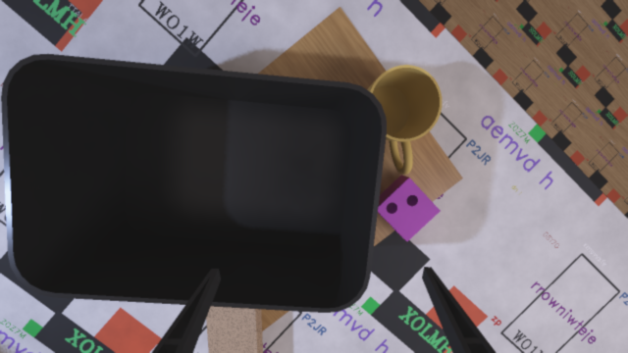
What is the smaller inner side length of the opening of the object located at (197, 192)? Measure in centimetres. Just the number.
19
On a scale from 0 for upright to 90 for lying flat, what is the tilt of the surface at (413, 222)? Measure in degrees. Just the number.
90
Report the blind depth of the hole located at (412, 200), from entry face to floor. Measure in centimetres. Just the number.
2
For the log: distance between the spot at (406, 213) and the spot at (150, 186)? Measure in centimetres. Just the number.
34
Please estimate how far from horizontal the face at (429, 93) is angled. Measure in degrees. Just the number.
88
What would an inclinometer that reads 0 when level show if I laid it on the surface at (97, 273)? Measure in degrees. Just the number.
90
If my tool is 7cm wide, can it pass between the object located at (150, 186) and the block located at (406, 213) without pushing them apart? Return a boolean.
False
